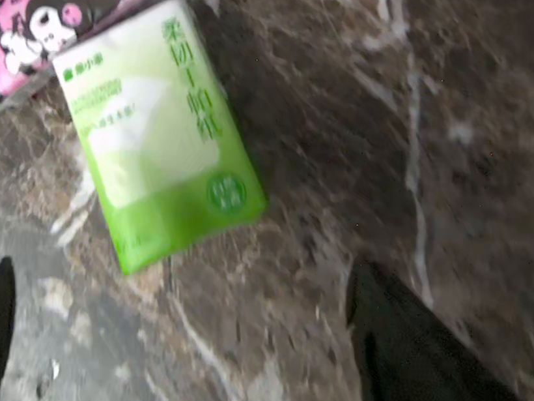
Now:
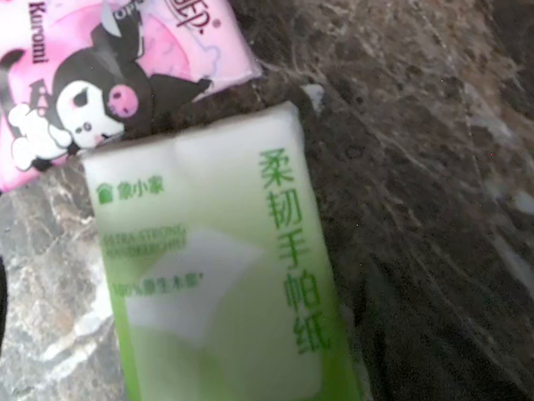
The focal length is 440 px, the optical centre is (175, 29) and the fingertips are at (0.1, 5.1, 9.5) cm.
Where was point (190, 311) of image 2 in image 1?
[130, 131]
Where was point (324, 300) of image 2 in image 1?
[215, 104]
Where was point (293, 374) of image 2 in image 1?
[200, 154]
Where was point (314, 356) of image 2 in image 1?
[213, 141]
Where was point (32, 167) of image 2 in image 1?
[19, 72]
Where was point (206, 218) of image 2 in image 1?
[132, 70]
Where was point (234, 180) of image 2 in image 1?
[147, 43]
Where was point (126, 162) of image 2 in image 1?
[79, 52]
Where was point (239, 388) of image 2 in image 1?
[166, 170]
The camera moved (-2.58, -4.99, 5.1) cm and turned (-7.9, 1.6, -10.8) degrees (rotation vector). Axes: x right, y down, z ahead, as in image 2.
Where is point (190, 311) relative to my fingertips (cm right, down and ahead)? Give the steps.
Match in image 1: (130, 131)
Lens distortion: small
Without the rotation = (130, 131) rotated by (7.9, -1.6, 10.8) degrees = (106, 58)
Disparity in y = 58 - 311 = -253 px
Pixels from centre = 58 - 29 = 29 px
Depth = (focal length · move down - pixels from centre · move ahead) / disparity = (440 · (-4.99) - 29 · 5.1) / (-253) = (-2195.6 - 147.9) / (-253) = -2343.5 / (-253) = 9.3 cm
Right of the camera ≈ 0.3 cm
Down from the camera ≈ 5.5 cm
From the fingertips = (right, down, depth) - fingertips = (0.3, 5.5, 9.3) - (0.1, 5.1, 9.5) = (0.2, 0.4, -0.2) cm
Between the fingers? yes
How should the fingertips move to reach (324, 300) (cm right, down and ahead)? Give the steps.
Match in image 1: (215, 104)
Lens distortion: small
Without the rotation = (215, 104) rotated by (7.9, -1.6, 10.8) degrees = (193, 48)
Disparity in y = 48 - 300 = -252 px
Pixels from centre = 48 - 29 = 19 px
Depth = (focal length · move down - pixels from centre · move ahead) / disparity = (440 · (-4.99) - 19 · 5.1) / (-252) = (-2195.6 - 96.9) / (-252) = -2292.5 / (-252) = 9.1 cm
Right of the camera ≈ 3.1 cm
Down from the camera ≈ 5.2 cm
From the fingertips = (right, down, depth) - fingertips = (3.1, 5.2, 9.1) - (0.1, 5.1, 9.5) = (3.0, 0.1, -0.4) cm
Between the fingers? maybe
